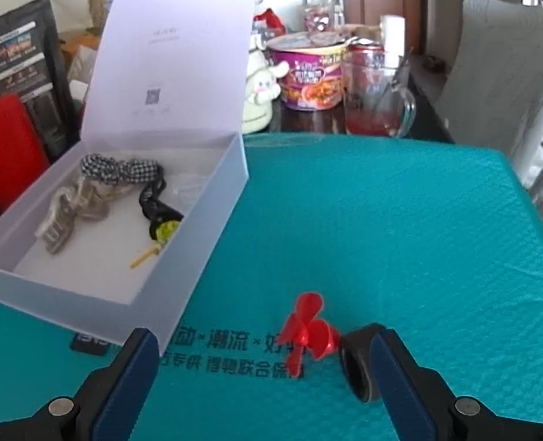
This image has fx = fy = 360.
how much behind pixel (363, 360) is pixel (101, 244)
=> about 5.9 inches
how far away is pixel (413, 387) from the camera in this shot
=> about 3.1 inches
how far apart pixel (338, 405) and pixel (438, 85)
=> about 124.2 inches
